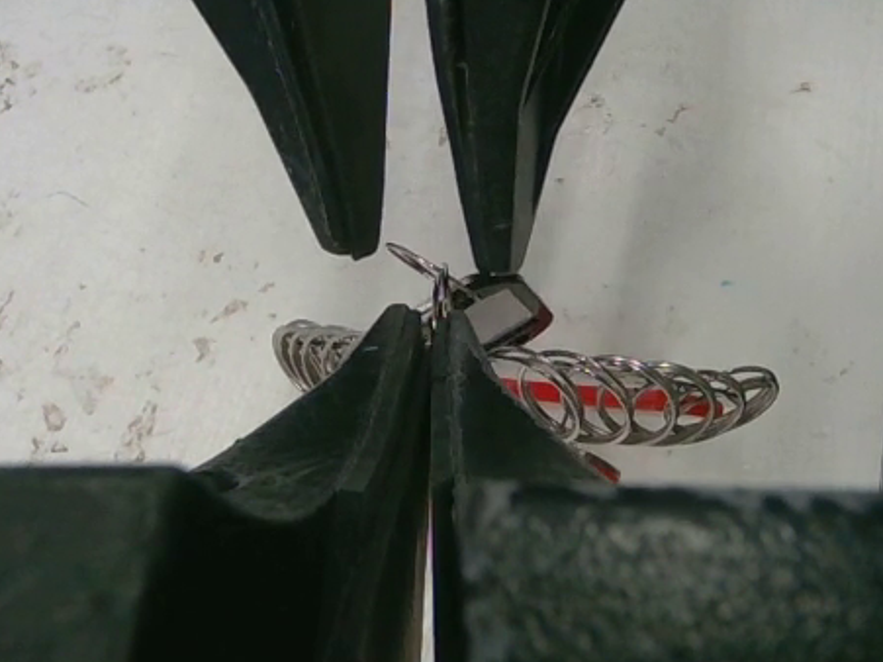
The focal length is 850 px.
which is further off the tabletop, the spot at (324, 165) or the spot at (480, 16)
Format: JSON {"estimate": "spot at (480, 16)"}
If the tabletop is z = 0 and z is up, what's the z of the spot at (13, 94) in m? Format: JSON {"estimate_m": 0.00}
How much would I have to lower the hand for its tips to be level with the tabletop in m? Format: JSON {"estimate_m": 0.12}
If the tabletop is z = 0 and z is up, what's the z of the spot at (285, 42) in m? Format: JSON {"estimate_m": 0.16}
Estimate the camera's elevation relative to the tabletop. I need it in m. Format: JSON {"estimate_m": 0.26}
